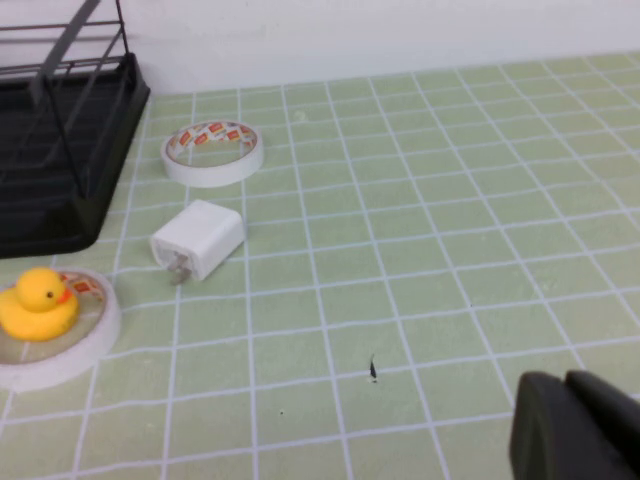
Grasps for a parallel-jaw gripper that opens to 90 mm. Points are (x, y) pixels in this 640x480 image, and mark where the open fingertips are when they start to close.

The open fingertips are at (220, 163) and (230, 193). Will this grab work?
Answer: Yes

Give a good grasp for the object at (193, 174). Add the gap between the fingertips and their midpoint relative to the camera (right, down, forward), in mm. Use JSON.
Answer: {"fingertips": [[229, 153], [266, 126]], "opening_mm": 54, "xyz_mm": [-62, -101, 540]}

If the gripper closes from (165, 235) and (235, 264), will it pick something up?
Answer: Yes

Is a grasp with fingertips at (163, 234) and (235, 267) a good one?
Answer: Yes

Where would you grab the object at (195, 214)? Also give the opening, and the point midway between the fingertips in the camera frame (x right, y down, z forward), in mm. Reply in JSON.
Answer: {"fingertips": [[134, 247], [233, 282]], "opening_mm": 84, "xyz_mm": [-91, 7, 409]}

